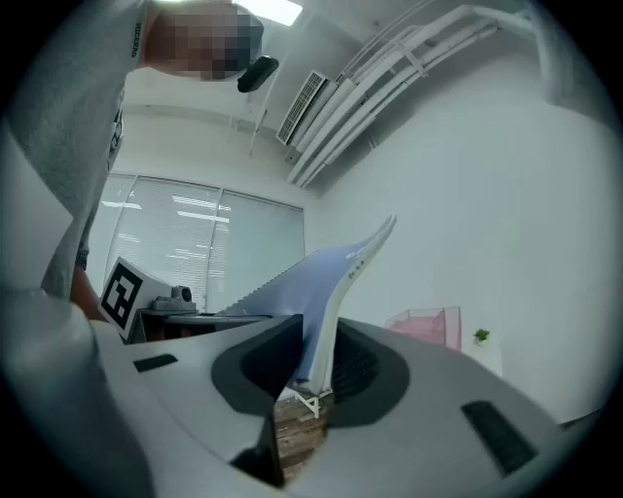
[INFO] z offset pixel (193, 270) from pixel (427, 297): 35.8 cm.
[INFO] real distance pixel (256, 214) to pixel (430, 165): 186.4 cm.
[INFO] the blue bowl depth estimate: Not found.
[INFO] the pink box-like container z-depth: 67.4 cm.
